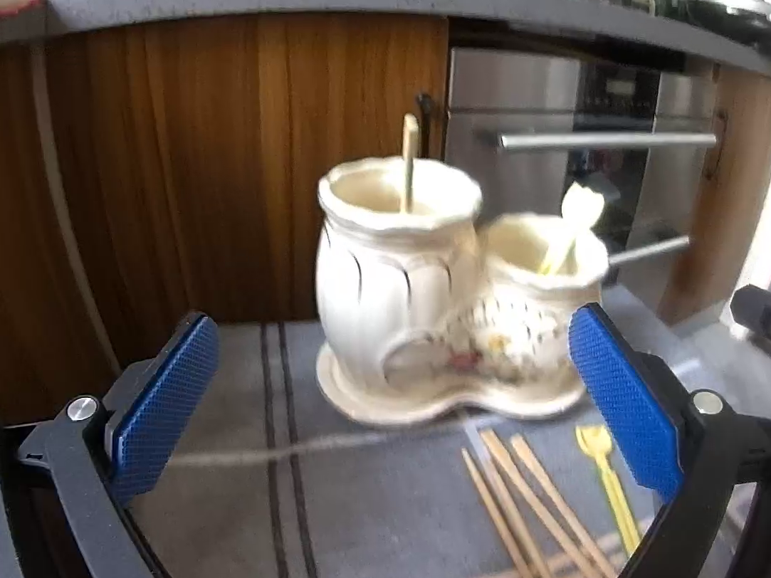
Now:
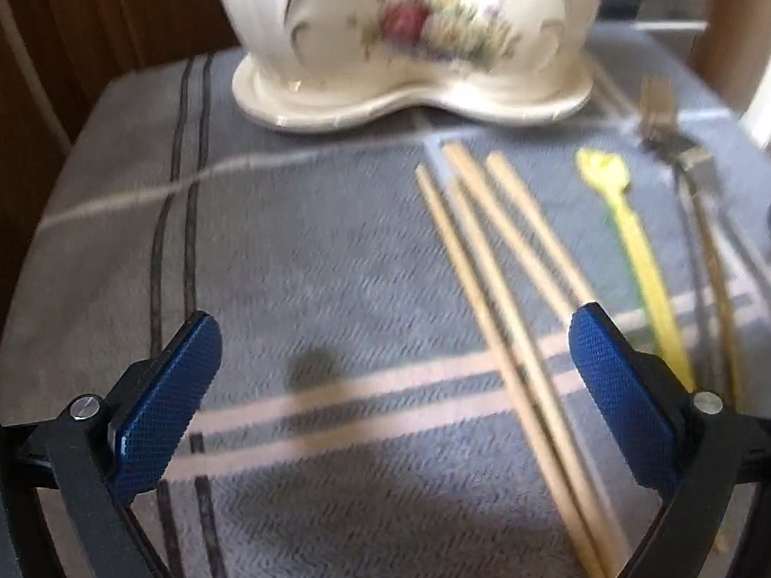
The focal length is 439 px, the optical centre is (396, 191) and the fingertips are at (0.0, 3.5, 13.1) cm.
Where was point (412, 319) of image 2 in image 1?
[467, 554]
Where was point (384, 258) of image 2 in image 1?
[444, 515]
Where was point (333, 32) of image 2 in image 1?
[414, 371]
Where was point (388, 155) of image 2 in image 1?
[439, 439]
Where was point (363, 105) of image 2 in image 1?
[426, 408]
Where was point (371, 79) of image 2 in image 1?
[433, 390]
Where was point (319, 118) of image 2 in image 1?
[395, 418]
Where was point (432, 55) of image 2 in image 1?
[479, 376]
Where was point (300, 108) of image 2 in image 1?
[379, 408]
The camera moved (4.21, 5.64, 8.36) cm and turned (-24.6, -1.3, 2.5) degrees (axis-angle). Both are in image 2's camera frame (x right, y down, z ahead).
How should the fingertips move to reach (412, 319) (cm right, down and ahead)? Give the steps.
Same point in image 1: (467, 554)
Lens distortion: too large to triangulate
Depth by eye ~ 14.7 cm
Right of the camera = (x - centre x) * depth / focal length = (412 - 396) * 14.7 / 439 = 0.5 cm
Down from the camera = (y - centre y) * depth / focal length = (319 - 191) * 14.7 / 439 = 4.3 cm
Offset = (right, down, depth) - fingertips = (0.5, 4.3, 14.7) - (0.0, 3.5, 13.1) = (0.5, 0.8, 1.6) cm
Between the fingers? maybe
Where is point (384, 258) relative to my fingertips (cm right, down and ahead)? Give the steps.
Same point in image 1: (444, 515)
Lens distortion: too large to triangulate
Depth by eye ~ 16.5 cm
Right of the camera = (x - centre x) * depth / focal length = (384 - 396) * 16.5 / 439 = -0.5 cm
Down from the camera = (y - centre y) * depth / focal length = (258 - 191) * 16.5 / 439 = 2.5 cm
Offset = (right, down, depth) - fingertips = (-0.5, 2.5, 16.5) - (0.0, 3.5, 13.1) = (-0.5, -1.0, 3.4) cm
Between the fingers? no
